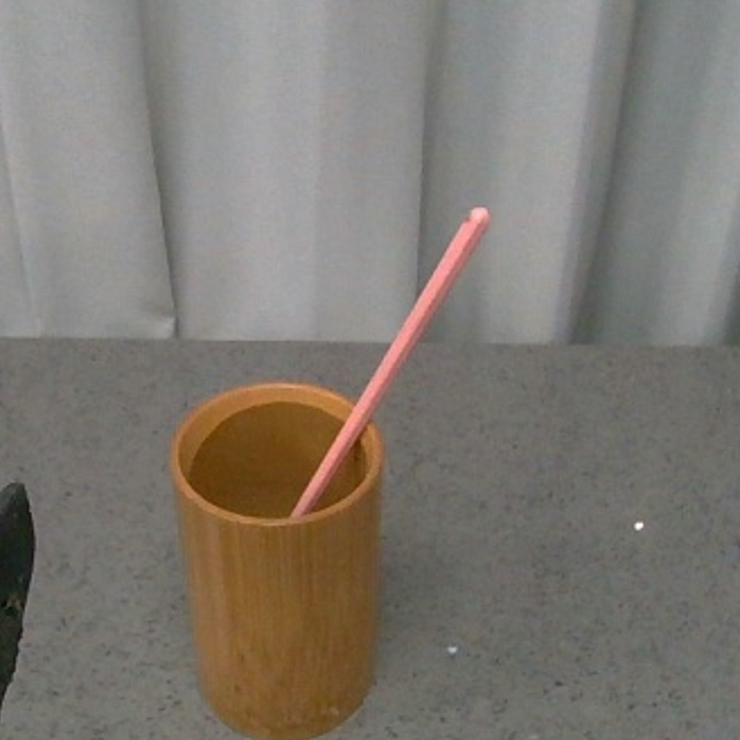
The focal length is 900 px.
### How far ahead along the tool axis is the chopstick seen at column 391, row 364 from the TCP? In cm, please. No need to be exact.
21

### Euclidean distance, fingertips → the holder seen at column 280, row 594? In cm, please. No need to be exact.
25

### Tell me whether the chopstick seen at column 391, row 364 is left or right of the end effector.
right

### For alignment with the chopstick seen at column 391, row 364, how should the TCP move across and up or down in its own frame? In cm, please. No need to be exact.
2 right, 12 down

